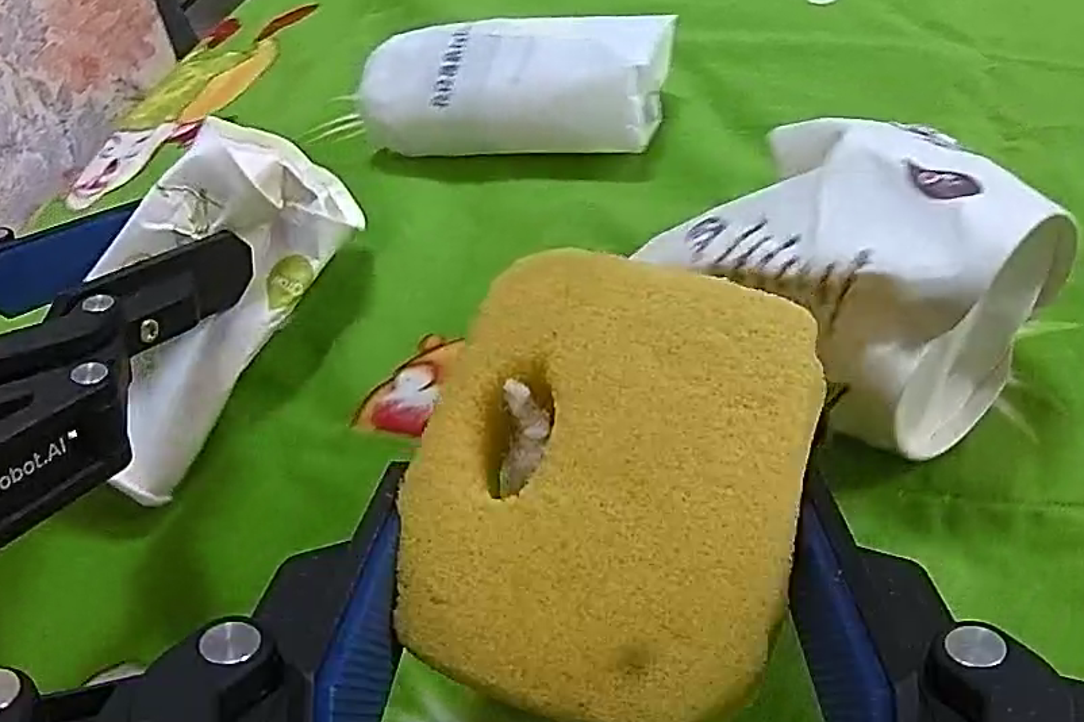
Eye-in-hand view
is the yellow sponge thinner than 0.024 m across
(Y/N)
N
